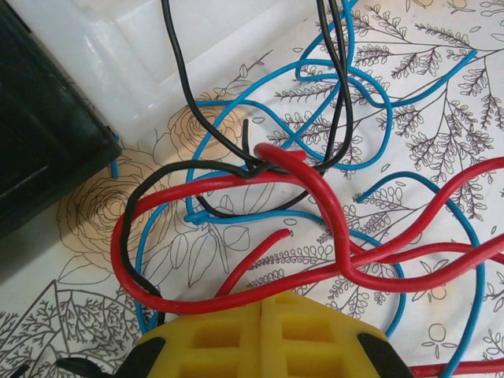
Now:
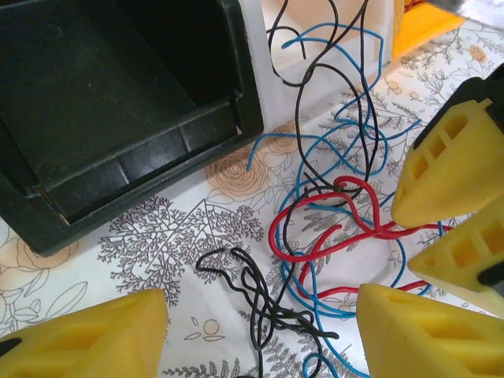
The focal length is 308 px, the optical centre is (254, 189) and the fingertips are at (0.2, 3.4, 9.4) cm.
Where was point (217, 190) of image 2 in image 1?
[80, 257]
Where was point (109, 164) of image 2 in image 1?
out of view
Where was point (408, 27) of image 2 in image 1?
out of view
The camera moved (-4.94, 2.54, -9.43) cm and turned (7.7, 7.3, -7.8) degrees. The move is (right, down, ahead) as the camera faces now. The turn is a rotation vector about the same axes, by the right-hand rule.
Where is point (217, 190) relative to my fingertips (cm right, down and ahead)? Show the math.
In image 1: (80, 257)
Lens distortion: small
With the camera's turn undone = (80, 257) rotated by (-7.7, -7.3, 7.8) degrees = (4, 280)
Shift in x = 4 - 217 = -213 px
Pixels from centre = 4 - 254 = -250 px
Depth = (focal length × move right - pixels from centre × move ahead) / shift = (308 × (-4.94) - (-250) × (-9.43)) / (-213) = (-1521.52 - 2357.5) / (-213) = -3879.02 / (-213) = 18.2 cm
Right of the camera = (x - centre x) × depth / focal length = (217 - 254) × 18.2 / 308 = -2.2 cm
Down from the camera = (y - centre y) × depth / focal length = (190 - 189) × 18.2 / 308 = 0.1 cm
From the fingertips = (right, down, depth) - fingertips = (-2.2, 0.1, 18.2) - (0.2, 3.4, 9.4) = (-2.4, -3.3, 8.8) cm
If I closed now, would that point be between the fingertips? no
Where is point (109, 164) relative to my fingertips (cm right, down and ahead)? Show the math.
In image 1: out of view, so can't triangulate
Depth ≈ 12.5 cm
Right of the camera = (x - centre x) × depth / focal length = (109 - 254) × 12.5 / 308 = -5.9 cm
Down from the camera = (y - centre y) × depth / focal length = (164 - 189) × 12.5 / 308 = -1.0 cm
From the fingertips = (right, down, depth) - fingertips = (-5.9, -1.0, 12.5) - (0.2, 3.4, 9.4) = (-6.1, -4.4, 3.1) cm
If I closed now, would that point be between the fingertips? no
